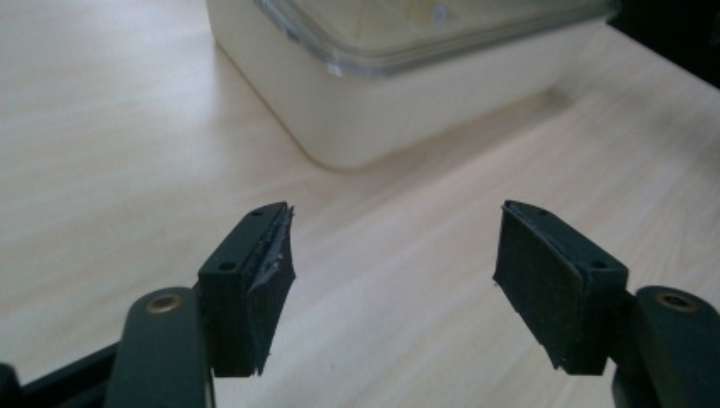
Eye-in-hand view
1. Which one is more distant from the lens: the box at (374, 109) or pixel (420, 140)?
Pixel (420, 140)
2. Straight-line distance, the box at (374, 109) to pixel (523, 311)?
Approx. 136 mm
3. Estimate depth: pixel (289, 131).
Approx. 241 mm
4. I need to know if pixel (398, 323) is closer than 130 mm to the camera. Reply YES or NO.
NO
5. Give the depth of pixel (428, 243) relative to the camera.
Approx. 222 mm
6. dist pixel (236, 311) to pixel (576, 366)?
Approx. 67 mm
